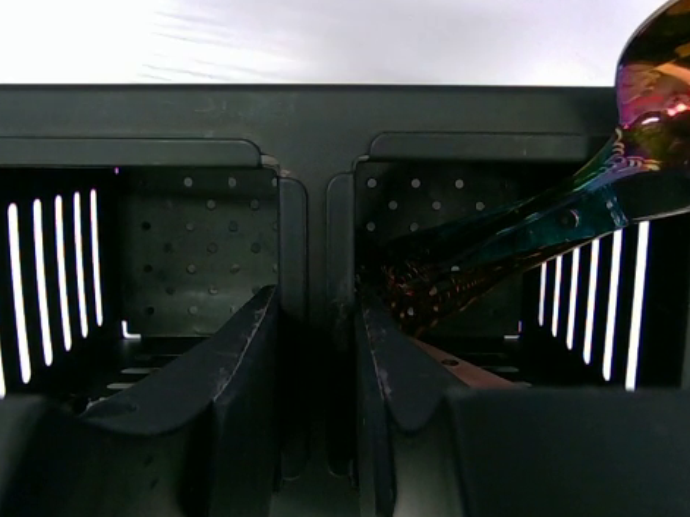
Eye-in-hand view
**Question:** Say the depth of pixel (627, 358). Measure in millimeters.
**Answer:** Looks like 162 millimeters.

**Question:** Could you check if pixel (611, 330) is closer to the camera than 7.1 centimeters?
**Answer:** No

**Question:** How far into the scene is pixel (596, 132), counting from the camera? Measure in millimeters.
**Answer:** I'd estimate 118 millimeters.

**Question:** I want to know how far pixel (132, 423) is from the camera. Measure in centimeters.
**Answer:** Close to 6.4 centimeters.

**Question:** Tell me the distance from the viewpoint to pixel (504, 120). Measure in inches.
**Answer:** 4.7 inches from the camera.

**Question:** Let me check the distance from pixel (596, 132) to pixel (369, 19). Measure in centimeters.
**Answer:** approx 14.3 centimeters

